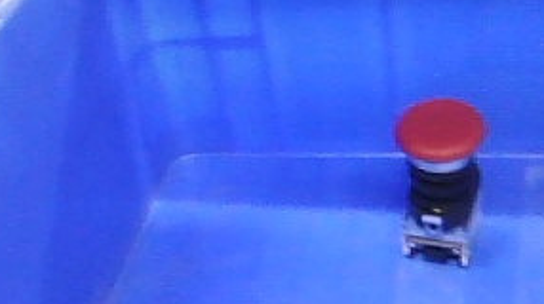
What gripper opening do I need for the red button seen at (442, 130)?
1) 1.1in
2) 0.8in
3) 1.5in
3
